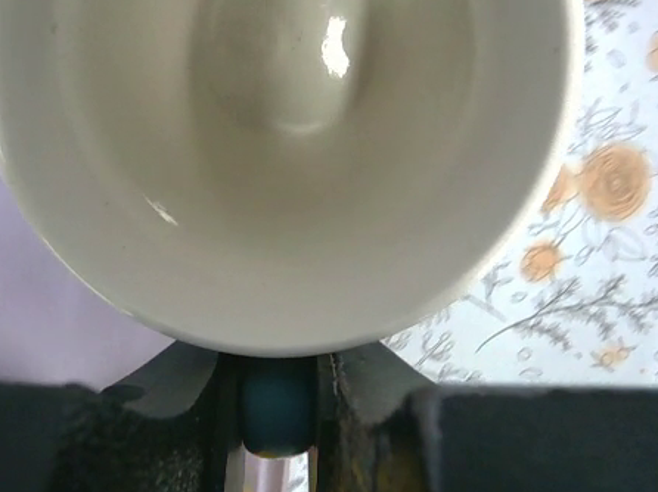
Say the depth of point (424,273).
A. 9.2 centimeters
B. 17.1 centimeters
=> A
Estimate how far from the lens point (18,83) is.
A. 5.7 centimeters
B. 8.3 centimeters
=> B
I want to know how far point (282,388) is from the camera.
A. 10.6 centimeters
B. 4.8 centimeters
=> A
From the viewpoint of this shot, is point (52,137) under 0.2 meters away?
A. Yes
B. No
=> A
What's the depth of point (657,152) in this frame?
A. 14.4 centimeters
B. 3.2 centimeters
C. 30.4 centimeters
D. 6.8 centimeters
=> C
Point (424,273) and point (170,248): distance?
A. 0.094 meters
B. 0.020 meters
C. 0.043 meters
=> C
